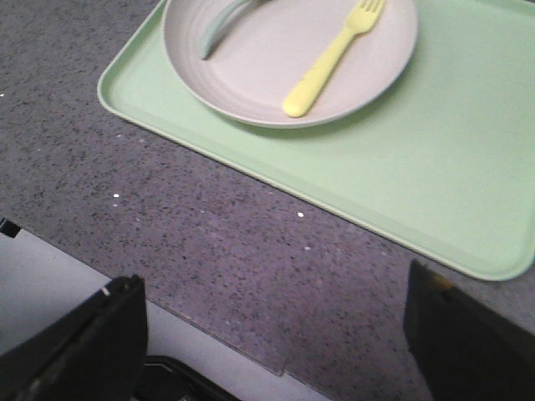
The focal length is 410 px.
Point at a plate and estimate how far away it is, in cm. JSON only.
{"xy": [273, 39], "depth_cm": 39.6}
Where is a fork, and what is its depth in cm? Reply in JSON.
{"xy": [363, 17], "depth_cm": 39.7}
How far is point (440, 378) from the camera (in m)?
0.096
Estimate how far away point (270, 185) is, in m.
0.335
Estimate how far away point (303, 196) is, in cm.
32.3
